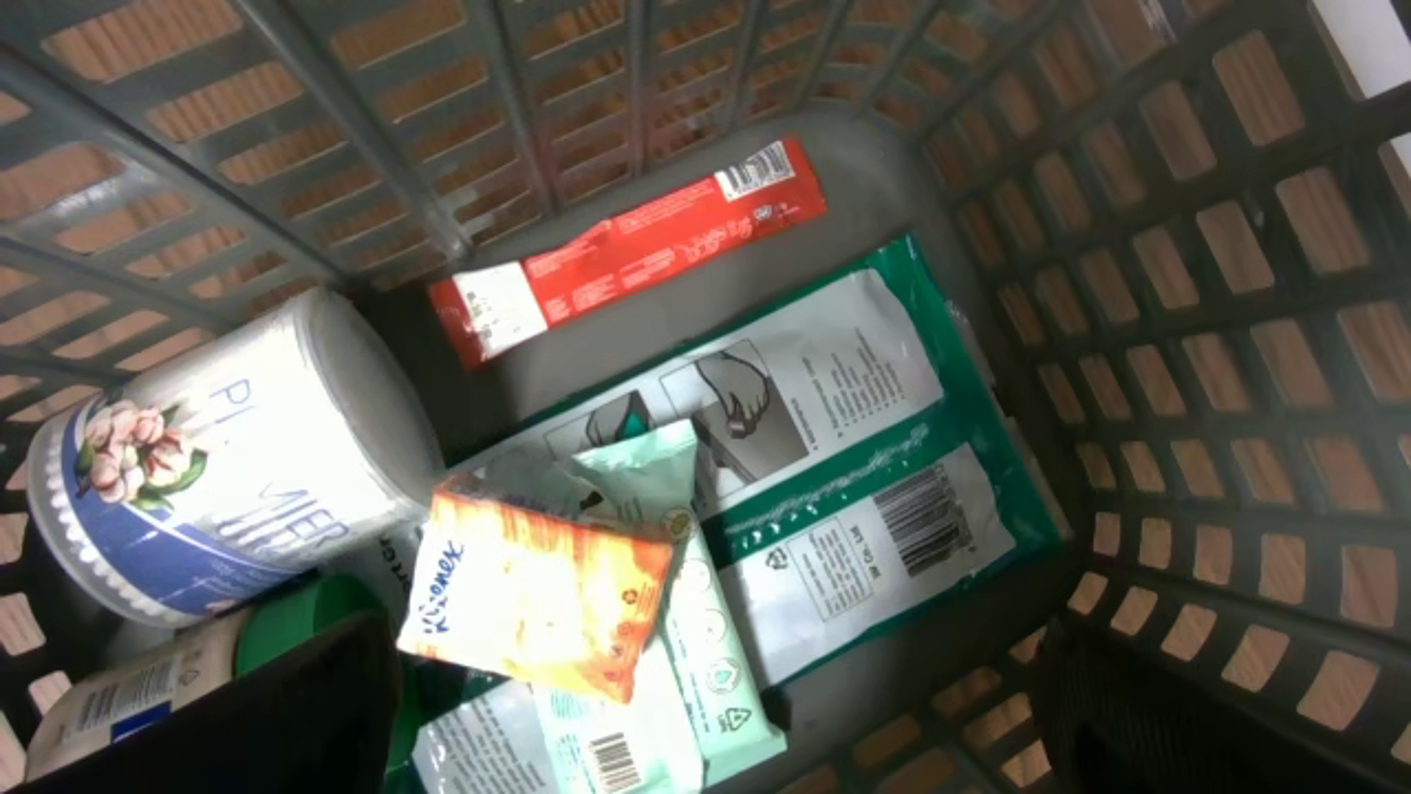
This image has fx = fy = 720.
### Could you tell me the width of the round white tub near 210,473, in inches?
2.7 inches

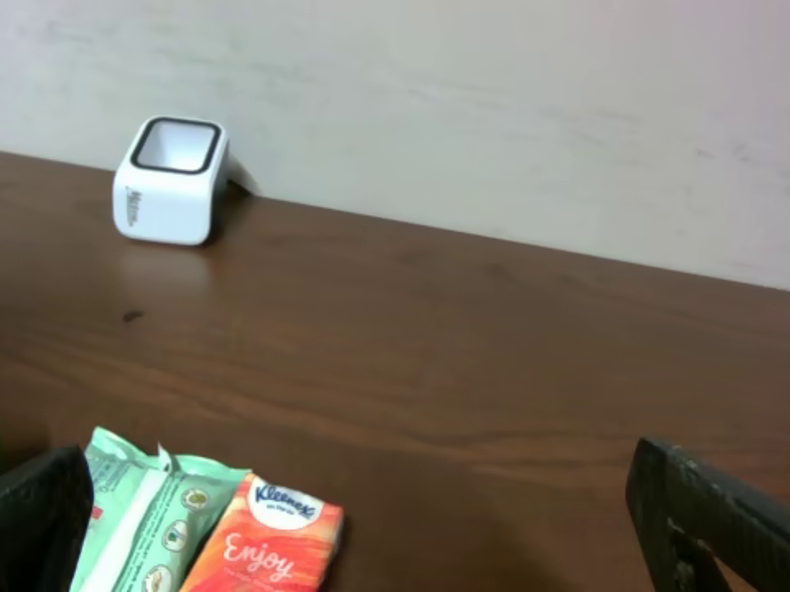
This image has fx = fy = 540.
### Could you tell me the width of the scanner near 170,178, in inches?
3.7 inches

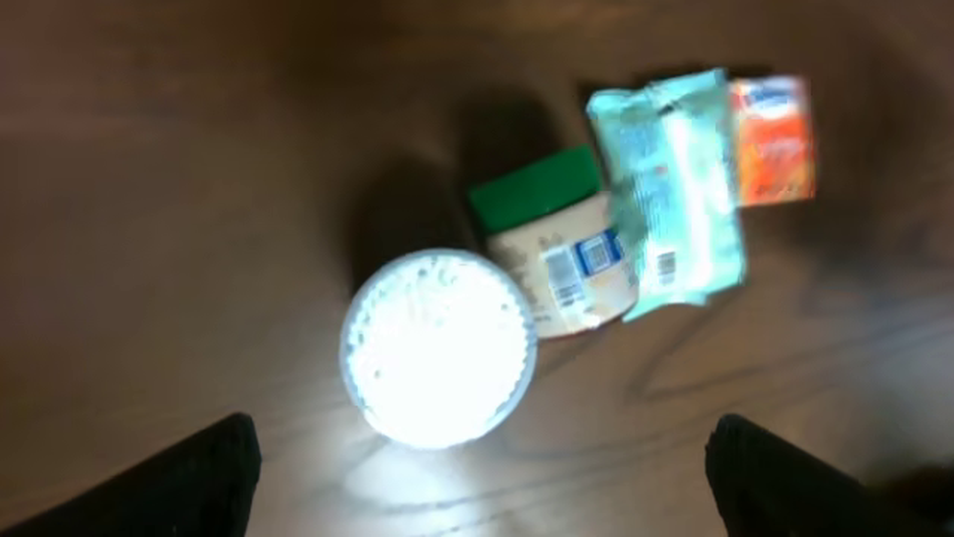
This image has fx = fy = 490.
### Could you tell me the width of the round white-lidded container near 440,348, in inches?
3.0 inches

